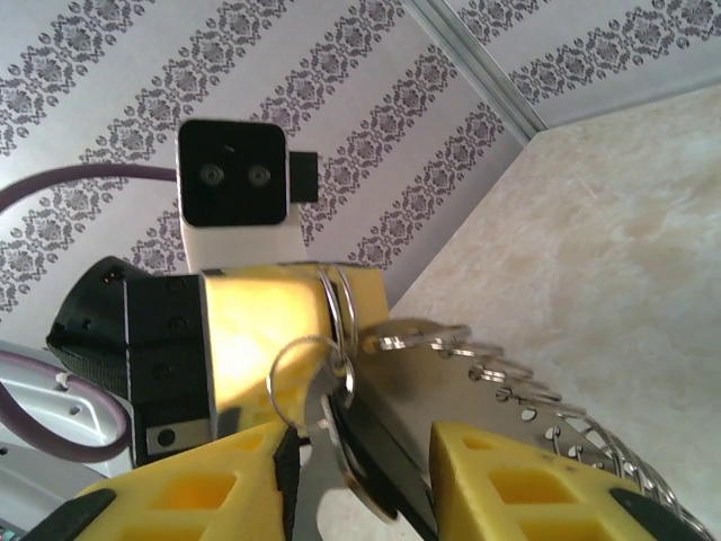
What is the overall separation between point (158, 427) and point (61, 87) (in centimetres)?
67.0

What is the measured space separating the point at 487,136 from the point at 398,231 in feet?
0.796

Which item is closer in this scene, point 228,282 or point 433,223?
point 228,282

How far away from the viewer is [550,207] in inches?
22.59

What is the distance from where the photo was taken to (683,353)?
1.014 ft

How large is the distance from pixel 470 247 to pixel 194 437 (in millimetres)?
575

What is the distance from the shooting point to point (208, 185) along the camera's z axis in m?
0.170

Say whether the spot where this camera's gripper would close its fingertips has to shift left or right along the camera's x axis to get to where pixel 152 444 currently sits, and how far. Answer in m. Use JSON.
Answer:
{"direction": "left", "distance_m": 0.072}

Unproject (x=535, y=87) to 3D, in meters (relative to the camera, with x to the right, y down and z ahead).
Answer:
(0.293, -0.315, 0.737)

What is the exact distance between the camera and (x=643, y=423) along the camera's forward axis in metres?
0.298

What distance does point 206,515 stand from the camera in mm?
59

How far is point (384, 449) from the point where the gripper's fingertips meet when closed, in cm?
0.7

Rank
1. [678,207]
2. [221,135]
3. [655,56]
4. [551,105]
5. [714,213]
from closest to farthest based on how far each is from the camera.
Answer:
1. [221,135]
2. [714,213]
3. [678,207]
4. [655,56]
5. [551,105]

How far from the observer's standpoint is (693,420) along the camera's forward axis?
275 mm

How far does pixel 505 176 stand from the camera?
756 millimetres

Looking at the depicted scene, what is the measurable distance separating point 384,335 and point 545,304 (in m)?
0.393

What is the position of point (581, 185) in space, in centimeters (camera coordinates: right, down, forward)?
(27.7, -11.3, 55.2)

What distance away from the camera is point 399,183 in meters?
0.778

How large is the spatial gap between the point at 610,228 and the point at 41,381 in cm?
51.0

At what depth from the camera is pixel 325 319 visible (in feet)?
0.321

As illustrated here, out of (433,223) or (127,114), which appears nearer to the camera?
(127,114)

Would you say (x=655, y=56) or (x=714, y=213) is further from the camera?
(x=655, y=56)

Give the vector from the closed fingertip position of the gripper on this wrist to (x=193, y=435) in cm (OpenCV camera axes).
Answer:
(-6.0, 2.1, 6.3)

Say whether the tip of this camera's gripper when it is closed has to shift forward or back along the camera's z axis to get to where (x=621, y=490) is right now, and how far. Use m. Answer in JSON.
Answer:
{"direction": "back", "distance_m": 0.031}

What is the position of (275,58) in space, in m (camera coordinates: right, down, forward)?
(-0.135, -0.343, 0.695)

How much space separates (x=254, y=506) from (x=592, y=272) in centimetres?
44.6

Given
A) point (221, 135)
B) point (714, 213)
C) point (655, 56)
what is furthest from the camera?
point (655, 56)
